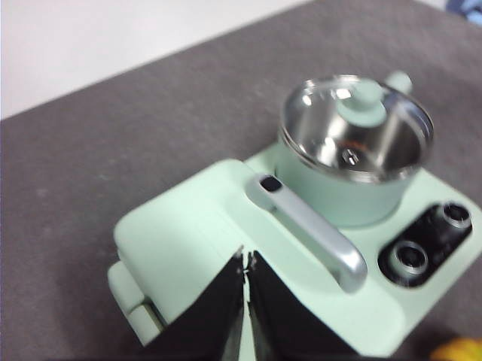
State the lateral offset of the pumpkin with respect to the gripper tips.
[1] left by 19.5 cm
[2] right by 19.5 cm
2
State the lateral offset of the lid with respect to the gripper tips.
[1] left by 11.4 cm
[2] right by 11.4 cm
2
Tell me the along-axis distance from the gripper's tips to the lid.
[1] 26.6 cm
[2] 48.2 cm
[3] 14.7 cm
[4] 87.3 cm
1
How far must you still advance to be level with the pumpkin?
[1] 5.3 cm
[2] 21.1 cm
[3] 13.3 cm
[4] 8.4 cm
3
